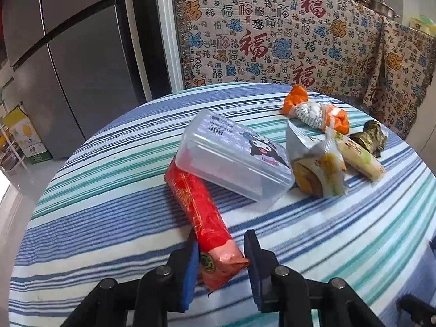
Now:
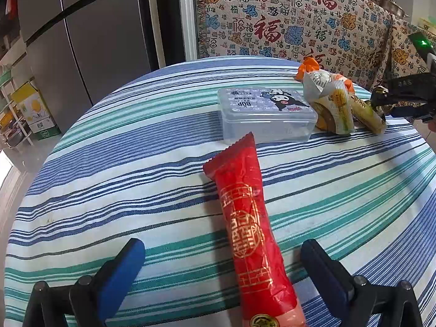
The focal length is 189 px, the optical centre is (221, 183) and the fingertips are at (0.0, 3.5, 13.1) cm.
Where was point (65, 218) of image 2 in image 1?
[52, 300]
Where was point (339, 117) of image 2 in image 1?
[327, 184]
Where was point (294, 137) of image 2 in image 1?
[272, 213]
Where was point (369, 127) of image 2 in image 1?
[364, 173]
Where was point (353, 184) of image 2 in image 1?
[336, 266]
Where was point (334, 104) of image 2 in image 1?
[321, 171]
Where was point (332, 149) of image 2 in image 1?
[316, 221]
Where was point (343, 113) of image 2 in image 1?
[332, 181]
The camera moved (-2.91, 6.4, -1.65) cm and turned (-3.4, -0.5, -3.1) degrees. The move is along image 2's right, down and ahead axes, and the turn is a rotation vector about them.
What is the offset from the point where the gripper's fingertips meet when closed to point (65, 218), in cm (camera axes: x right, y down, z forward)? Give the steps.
Match in image 1: (52, 300)
Lens distortion: too large to triangulate
Depth by eye: about 11.9 cm
Right of the camera: about -13.4 cm
Down from the camera: about 3.0 cm
Offset = (right, down, depth) - fingertips = (-13.4, 3.0, 11.9) - (0.0, 3.5, 13.1) = (-13.4, -0.5, -1.2) cm
Would closing now pinch that exact spot? no
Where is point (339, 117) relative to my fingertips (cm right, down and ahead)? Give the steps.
Match in image 1: (327, 184)
Lens distortion: too large to triangulate
Depth by eye: about 15.6 cm
Right of the camera: about 11.9 cm
Down from the camera: about -6.7 cm
Offset = (right, down, depth) - fingertips = (11.9, -6.7, 15.6) - (0.0, 3.5, 13.1) = (11.9, -10.2, 2.5) cm
Would closing now pinch that exact spot? no
